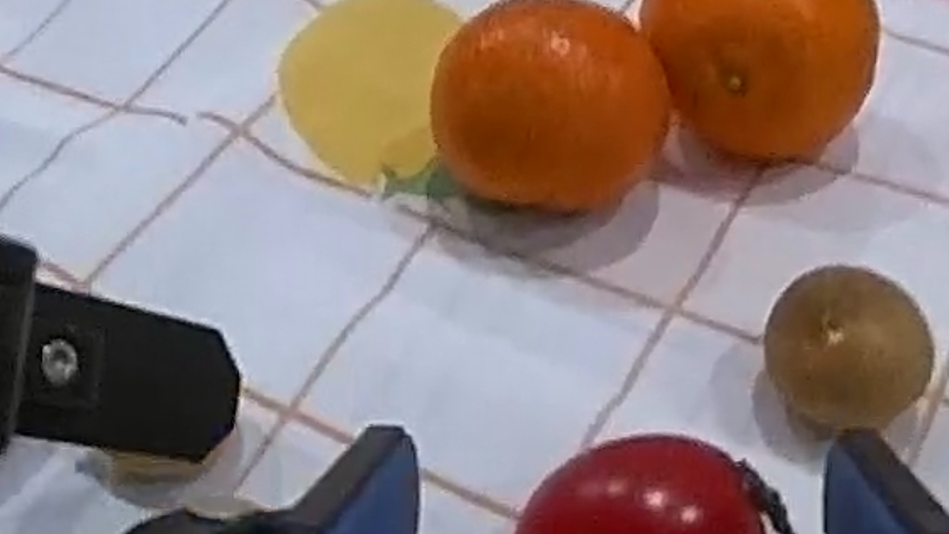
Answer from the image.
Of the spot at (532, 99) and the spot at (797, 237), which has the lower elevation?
the spot at (797, 237)
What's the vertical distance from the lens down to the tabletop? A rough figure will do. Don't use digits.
sixteen centimetres
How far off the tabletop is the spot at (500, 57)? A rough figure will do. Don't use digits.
three centimetres
